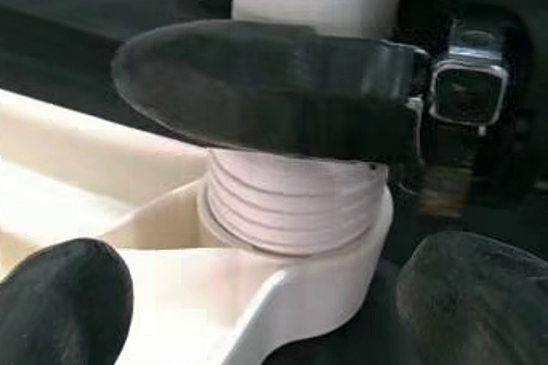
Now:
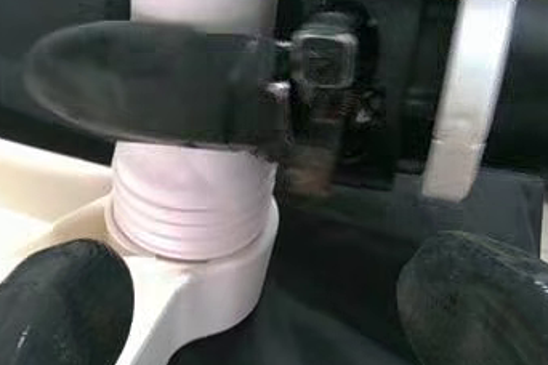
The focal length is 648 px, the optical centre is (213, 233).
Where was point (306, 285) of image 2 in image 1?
hidden
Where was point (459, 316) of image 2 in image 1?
on the gripper
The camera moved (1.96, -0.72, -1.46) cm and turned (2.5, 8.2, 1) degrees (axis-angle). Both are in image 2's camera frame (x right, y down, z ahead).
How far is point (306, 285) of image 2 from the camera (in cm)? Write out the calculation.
Same point in image 1: hidden, so can't triangulate
Depth by eye ≈ 21.5 cm
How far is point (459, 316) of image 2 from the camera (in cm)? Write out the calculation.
Same point in image 1: it moves with the camera, so can't triangulate
Depth by eye ≈ 8.4 cm
